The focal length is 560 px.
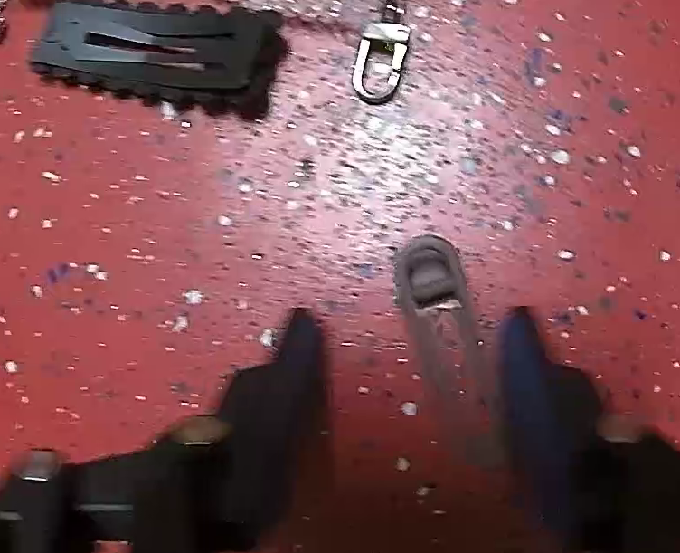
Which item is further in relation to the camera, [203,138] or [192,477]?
[203,138]

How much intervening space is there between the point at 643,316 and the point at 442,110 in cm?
7.3

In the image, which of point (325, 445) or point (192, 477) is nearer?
point (192, 477)

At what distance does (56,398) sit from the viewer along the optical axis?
5.55 inches

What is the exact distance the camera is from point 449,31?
0.135 meters

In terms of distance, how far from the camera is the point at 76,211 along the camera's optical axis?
144 mm

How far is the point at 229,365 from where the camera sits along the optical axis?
136 mm

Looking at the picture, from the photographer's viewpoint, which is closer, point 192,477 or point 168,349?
point 192,477

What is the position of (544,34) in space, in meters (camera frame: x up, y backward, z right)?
(0.064, -0.132, 0.054)

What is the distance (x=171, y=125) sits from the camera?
0.142 m

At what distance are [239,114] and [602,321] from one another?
0.106 m

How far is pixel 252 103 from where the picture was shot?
0.459 ft

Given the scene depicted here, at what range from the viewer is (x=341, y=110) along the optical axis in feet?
0.449

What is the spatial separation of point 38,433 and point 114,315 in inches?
1.80

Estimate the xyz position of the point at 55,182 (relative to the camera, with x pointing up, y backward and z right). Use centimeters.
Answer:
(2.4, -14.6, -8.3)

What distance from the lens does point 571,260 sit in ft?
0.417

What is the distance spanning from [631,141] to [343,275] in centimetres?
8.2
